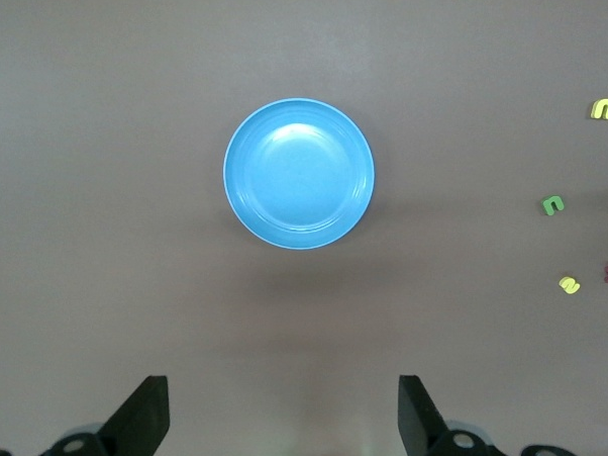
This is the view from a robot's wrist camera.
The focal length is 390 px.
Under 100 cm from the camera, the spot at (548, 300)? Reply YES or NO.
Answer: YES
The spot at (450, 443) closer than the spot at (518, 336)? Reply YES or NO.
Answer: YES
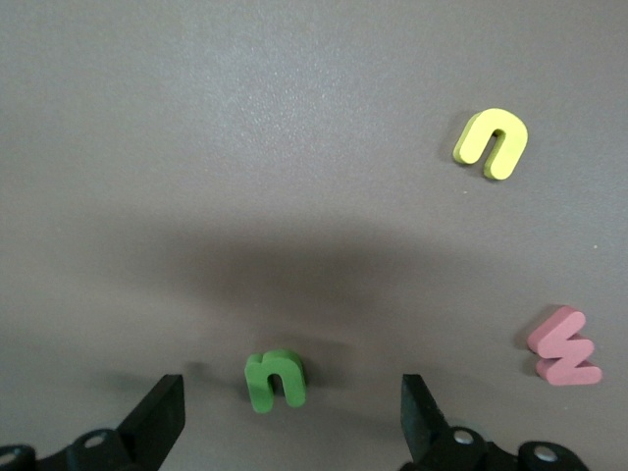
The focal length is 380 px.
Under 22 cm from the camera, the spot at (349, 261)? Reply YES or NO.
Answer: YES
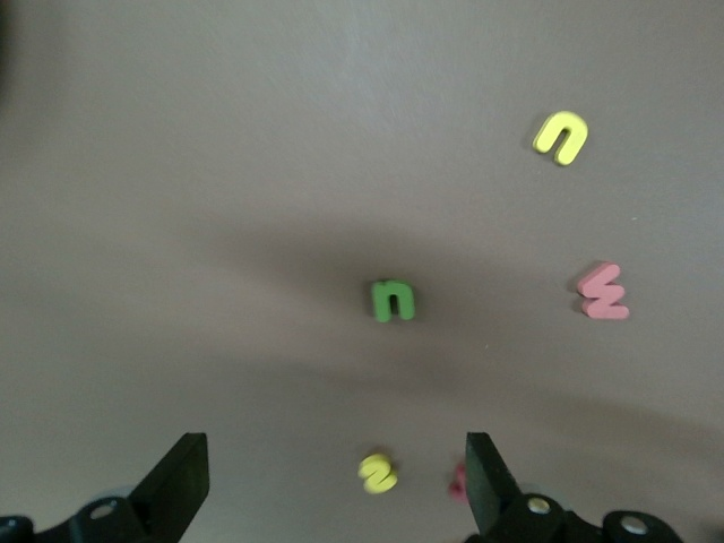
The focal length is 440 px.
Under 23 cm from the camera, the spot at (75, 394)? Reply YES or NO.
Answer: NO
